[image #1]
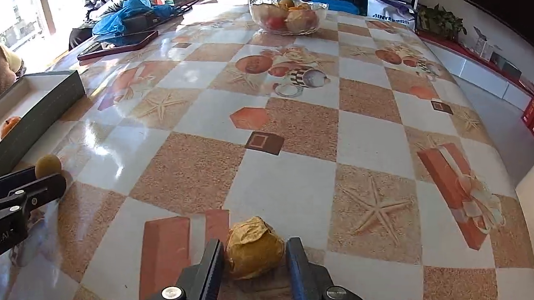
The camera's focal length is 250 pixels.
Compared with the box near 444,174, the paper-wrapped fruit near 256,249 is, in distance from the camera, closer.
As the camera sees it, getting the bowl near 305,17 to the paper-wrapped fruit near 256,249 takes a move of 7.0 centimetres to the left, 26.0 centimetres down and 19.1 centimetres back.
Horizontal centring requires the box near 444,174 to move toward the left.
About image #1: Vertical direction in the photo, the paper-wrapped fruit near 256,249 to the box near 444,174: up.
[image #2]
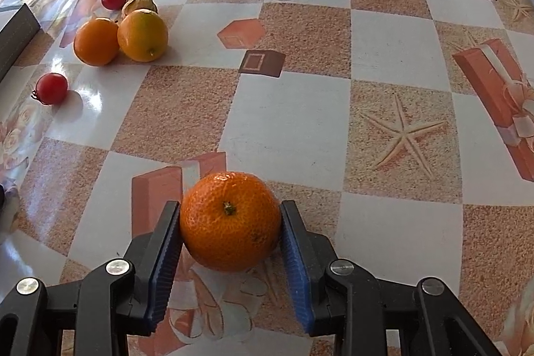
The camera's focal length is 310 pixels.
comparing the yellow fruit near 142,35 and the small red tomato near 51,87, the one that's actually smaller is the small red tomato.
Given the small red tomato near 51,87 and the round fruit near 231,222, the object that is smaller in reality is the small red tomato.
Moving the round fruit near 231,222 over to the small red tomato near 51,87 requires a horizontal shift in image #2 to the left.
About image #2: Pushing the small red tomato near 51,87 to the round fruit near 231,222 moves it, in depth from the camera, closer
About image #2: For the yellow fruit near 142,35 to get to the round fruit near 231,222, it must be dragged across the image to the right.
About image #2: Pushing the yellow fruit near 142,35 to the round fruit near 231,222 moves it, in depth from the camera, closer
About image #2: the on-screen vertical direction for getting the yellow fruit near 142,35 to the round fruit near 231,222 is down
